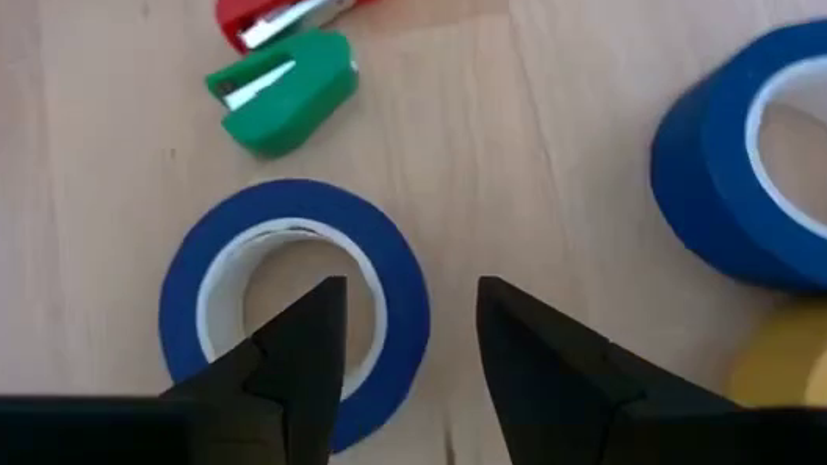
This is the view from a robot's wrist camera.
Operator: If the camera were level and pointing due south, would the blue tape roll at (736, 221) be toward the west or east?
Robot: west
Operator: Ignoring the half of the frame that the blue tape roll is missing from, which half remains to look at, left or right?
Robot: right
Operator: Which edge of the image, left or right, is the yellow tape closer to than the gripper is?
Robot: right
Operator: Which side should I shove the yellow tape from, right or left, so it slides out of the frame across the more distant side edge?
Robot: right
